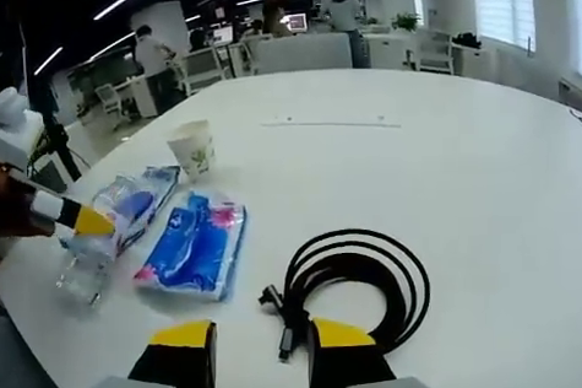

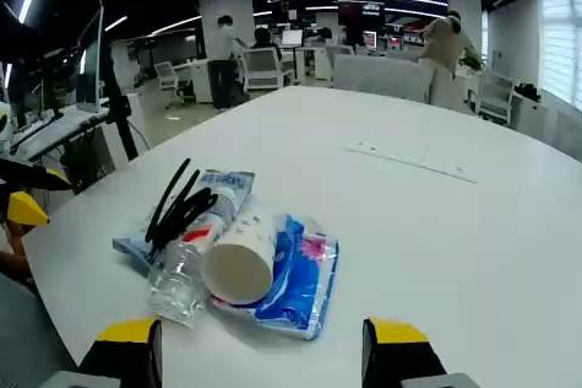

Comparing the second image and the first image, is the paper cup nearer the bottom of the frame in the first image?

no

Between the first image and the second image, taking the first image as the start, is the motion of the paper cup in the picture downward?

yes

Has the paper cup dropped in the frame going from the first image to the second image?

yes

